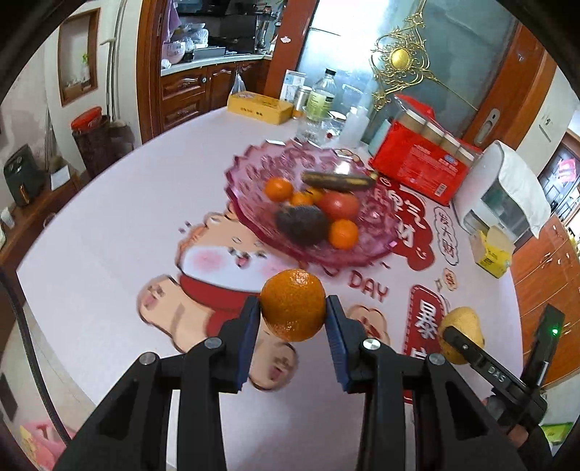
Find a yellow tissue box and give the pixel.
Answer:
[494,252]

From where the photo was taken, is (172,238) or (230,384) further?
(172,238)

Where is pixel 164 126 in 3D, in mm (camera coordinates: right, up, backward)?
(-800, 768, -1117)

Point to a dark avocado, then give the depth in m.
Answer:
[302, 224], 0.272 m

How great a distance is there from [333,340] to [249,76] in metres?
2.22

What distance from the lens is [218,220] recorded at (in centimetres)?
32.8

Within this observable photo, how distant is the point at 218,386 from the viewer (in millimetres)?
61

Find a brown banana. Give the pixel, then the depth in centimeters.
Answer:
(339,181), 32.9 centimeters

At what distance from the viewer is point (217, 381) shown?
6.1 centimetres

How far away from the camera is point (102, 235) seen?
257 mm

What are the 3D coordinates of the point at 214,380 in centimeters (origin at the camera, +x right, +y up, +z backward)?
(-2.4, -4.4, -6.0)

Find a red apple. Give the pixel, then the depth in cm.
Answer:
(339,205), 32.6 cm

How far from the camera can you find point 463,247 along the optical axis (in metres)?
0.47

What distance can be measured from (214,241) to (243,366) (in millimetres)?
255

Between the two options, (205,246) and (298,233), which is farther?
(205,246)

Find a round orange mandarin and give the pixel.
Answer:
(293, 305)

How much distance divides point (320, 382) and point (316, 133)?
56.0cm

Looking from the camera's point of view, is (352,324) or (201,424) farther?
(352,324)

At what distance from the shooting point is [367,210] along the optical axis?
0.37 m

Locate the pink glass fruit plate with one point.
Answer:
(254,217)

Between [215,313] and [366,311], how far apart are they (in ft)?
0.67

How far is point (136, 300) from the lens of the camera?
22.6 centimetres

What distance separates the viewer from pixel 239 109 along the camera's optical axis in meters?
0.56
